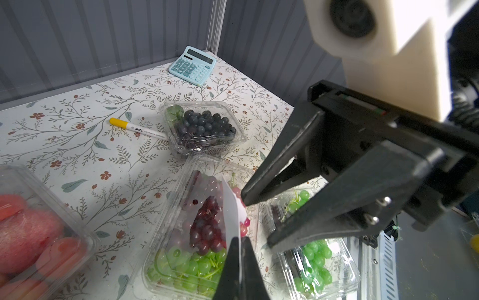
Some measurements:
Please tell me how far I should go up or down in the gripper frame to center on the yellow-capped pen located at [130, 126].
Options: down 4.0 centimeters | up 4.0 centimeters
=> down 4.0 centimeters
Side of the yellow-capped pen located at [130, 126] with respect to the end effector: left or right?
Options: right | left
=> left
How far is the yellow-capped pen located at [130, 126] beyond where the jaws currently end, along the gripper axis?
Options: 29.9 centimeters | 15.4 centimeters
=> 29.9 centimeters
